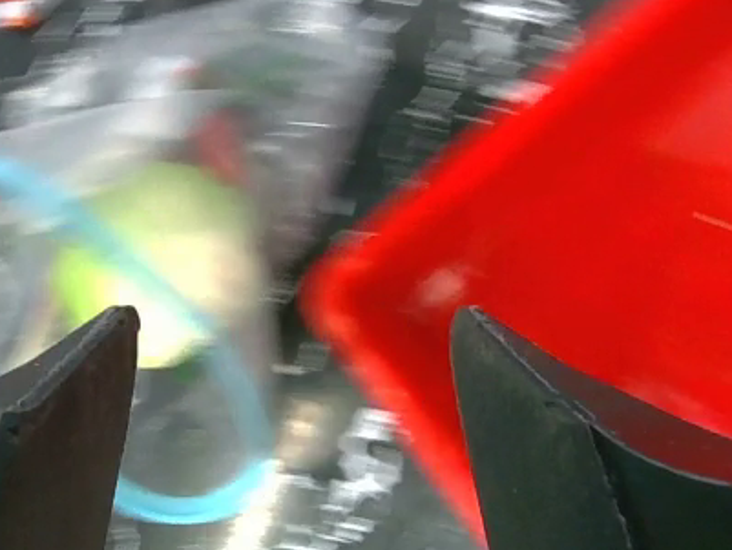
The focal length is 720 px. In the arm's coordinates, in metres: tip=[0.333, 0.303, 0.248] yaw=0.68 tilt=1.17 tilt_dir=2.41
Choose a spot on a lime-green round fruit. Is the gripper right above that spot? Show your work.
Lime-green round fruit: pixel (181, 220)
Spot straight below the gripper: (459, 385)
Offset right in the image ≈ -0.103 m
Offset up in the image ≈ 0.070 m
Image right, in the arm's axes = (cos(yaw), sin(yaw)) = (cos(0.68), sin(0.68)) = (0.778, 0.629)
Image up, in the arm's axes = (-sin(yaw), cos(yaw)) = (-0.629, 0.778)
Move = offset right · image right + offset up · image up = -0.103 · (0.778, 0.629) + 0.070 · (-0.629, 0.778) = (-0.124, -0.010) m
New position = tip + move = (0.333, 0.303) + (-0.124, -0.010) = (0.209, 0.293) m
Distance to move = √((-0.124)² + (-0.010)²) = 0.124 m
Lined up (within 0.02 m)? 0.124 ≥ 0.02, so no
